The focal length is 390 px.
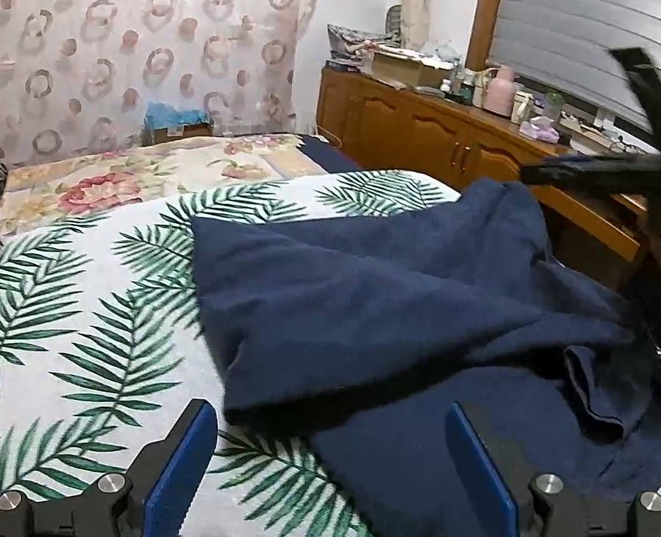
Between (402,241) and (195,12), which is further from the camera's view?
(195,12)

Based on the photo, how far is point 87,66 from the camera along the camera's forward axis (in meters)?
1.347

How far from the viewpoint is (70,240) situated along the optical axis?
0.264 meters

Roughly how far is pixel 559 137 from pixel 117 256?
158.1 cm

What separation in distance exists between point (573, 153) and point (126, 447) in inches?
62.67

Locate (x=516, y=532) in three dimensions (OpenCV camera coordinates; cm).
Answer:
(3.7, 5.1, 5.7)

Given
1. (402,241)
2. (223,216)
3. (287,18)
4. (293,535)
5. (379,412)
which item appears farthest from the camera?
(287,18)

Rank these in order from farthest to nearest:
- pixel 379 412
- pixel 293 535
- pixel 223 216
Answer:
1. pixel 223 216
2. pixel 379 412
3. pixel 293 535

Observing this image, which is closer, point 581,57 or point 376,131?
point 581,57

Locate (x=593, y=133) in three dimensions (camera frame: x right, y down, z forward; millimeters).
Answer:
(1060, -583, 1246)

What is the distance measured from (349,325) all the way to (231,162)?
104.3 cm

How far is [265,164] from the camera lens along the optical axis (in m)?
1.121

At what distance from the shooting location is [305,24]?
1769 millimetres

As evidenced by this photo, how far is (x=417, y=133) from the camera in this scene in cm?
154.3

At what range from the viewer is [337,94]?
1947 mm

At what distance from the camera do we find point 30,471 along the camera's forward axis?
118 mm

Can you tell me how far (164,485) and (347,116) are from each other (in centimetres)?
203.5

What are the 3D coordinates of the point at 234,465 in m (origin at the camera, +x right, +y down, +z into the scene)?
(-0.042, 0.084, 0.148)

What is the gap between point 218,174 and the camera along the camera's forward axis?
1023 mm

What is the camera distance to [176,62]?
1.577 m

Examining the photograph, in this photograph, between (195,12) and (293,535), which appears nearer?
(293,535)

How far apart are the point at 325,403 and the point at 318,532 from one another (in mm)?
60

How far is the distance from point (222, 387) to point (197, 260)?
0.304 ft
